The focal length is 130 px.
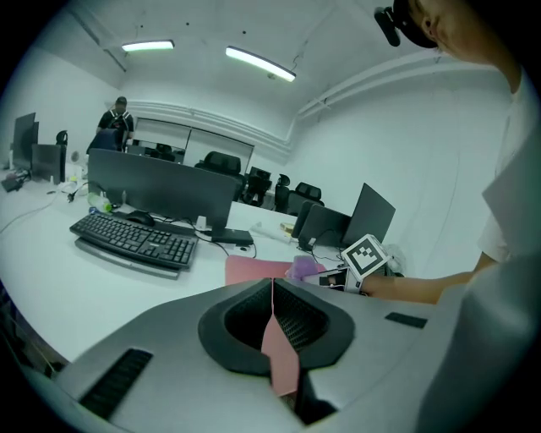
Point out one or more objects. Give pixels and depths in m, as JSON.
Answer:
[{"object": "cloth", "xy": [303, 269], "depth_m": 0.305}]

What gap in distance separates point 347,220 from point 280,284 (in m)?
0.833

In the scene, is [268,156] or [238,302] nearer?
[238,302]

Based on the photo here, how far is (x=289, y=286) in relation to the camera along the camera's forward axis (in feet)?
0.301

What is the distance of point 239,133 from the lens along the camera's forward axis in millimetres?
2839

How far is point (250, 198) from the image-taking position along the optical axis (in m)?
2.788

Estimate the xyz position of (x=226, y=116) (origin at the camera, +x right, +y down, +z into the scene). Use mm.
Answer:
(-943, -2131, 2252)

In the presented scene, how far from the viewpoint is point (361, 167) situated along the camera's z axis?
1.430m

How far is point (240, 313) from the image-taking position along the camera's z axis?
6.7 centimetres

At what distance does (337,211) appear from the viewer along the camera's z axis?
1697mm

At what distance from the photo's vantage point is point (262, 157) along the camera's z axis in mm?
3328

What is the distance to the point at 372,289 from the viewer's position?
0.605 feet

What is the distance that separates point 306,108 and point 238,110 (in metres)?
1.506

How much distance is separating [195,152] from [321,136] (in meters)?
3.093

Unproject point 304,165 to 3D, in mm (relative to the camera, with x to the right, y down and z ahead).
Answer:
(741, -1109, 2655)

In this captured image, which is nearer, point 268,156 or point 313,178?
point 313,178

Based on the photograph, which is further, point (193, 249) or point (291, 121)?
point (291, 121)

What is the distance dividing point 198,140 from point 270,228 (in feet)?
11.379
